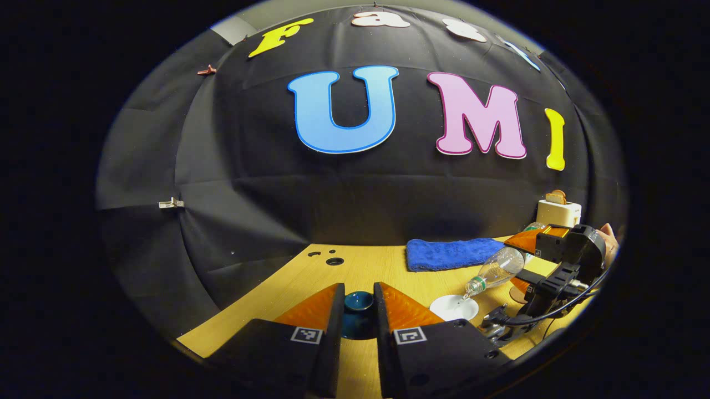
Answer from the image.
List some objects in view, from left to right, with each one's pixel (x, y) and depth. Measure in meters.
blue letter U: [316, 127], 0.440 m
blue towel: [421, 255], 0.465 m

